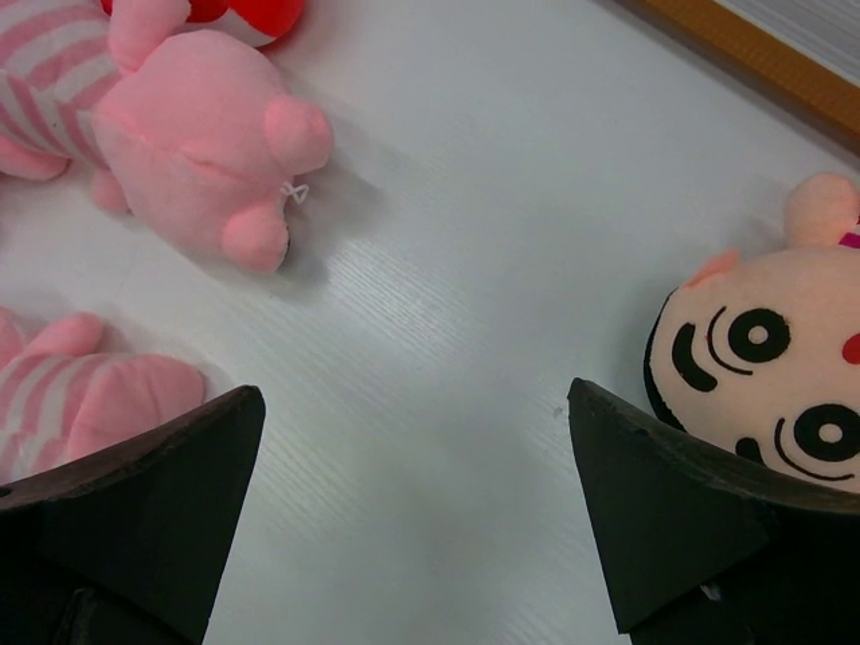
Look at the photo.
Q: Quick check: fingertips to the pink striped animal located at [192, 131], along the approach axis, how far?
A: Something like 6.1 in.
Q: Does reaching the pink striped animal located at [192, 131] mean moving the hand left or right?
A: Pretty sure it's left.
